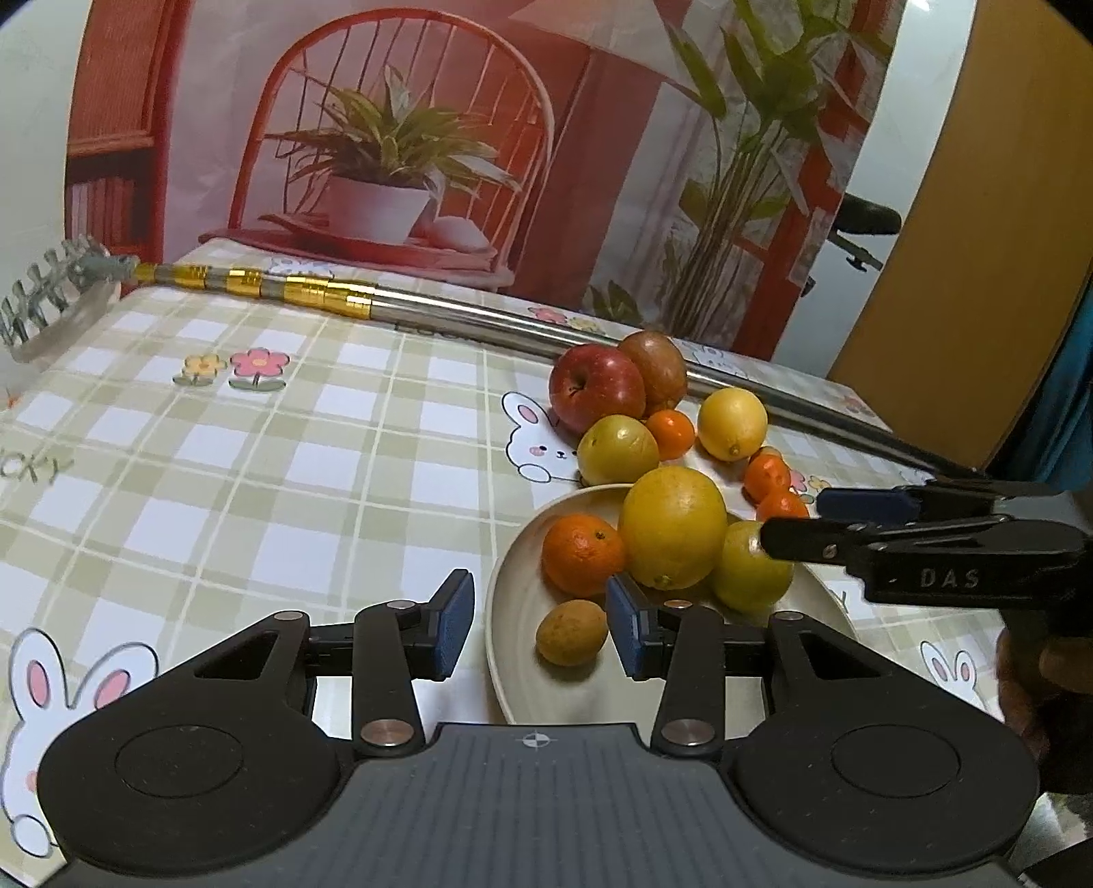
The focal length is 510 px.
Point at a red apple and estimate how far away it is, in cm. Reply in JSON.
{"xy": [593, 380], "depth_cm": 31.1}
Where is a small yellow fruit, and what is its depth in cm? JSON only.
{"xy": [616, 451], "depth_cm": 27.9}
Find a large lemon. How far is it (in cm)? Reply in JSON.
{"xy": [673, 522], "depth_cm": 22.0}
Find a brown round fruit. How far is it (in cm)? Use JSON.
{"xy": [662, 368], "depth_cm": 35.3}
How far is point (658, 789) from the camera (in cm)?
5.0
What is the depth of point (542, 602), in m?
0.21
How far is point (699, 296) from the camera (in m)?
0.77
